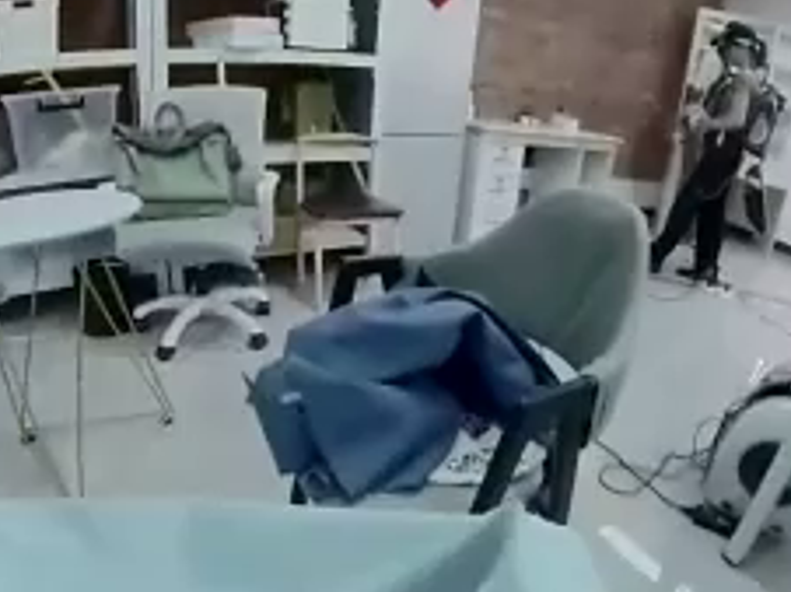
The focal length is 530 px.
Prompt: Looking at the blue garment near (372, 387), how wide is it? Measure in cm. No need to be exact. Answer in JSON.
Response: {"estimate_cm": 25}

Prompt: I'd like the real length of the blue garment near (372, 387), please. Measure in cm. No need to be exact. Answer in JSON.
Response: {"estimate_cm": 35}

Prompt: how far away is the blue garment near (372, 387) from the camera in this shot
Measure in cm. No need to be exact. Answer in JSON.
Response: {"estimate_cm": 68}

